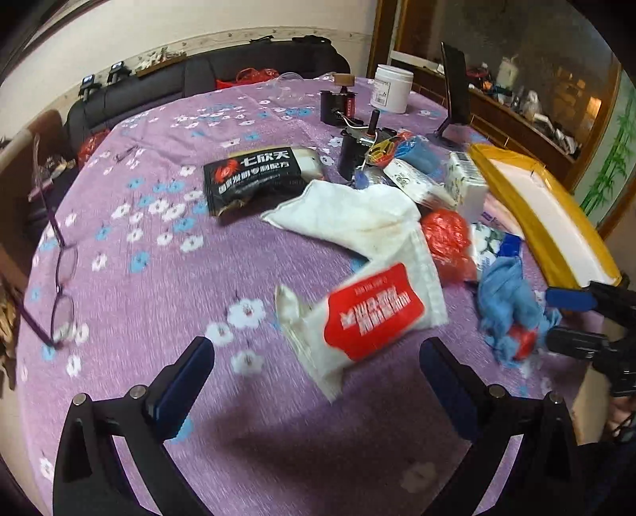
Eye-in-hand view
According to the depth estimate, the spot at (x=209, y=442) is 10.5 cm from the camera.
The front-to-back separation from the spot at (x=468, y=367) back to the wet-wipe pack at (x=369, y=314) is 5.5 cm.
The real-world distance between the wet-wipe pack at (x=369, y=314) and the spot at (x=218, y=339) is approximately 9.7 cm.
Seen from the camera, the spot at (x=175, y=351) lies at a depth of 13.7 cm.
